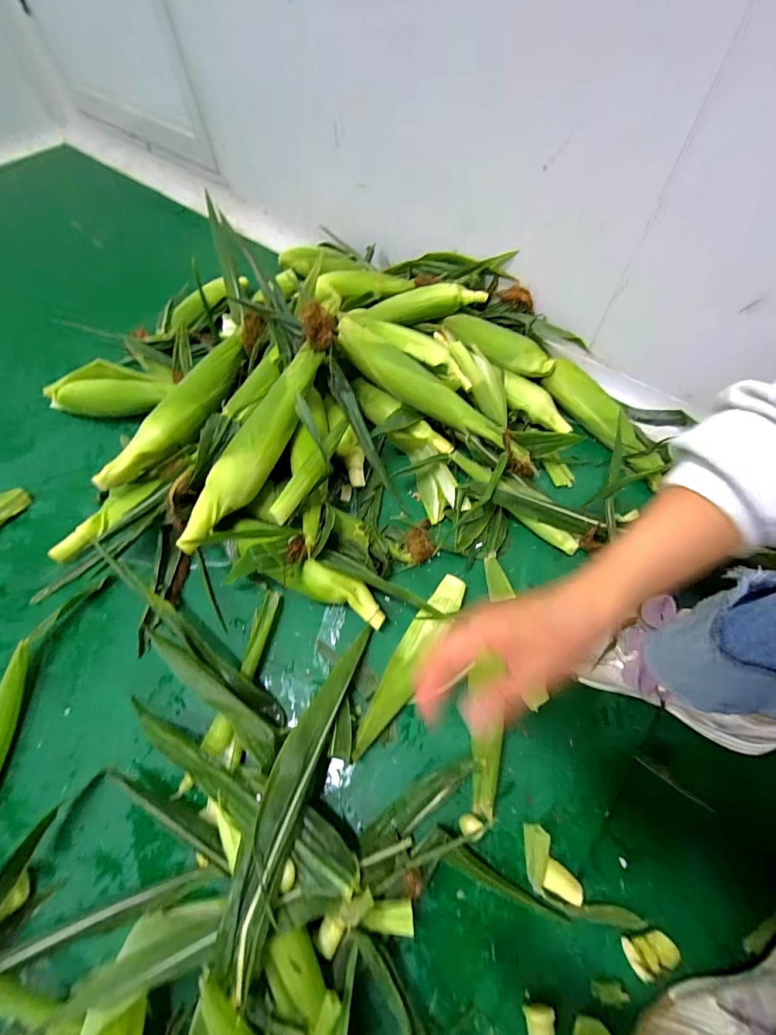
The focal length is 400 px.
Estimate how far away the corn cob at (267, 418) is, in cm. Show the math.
Endpoints: (332, 315), (189, 554)
True size ~ 34.1 cm
Size in pixels = sqrt((332 - 189)**2 + (554 - 315)**2) = 279 px
Depth = focal length * true size / size in pixels = 400 * 34.1 / 279 = 48.9 cm
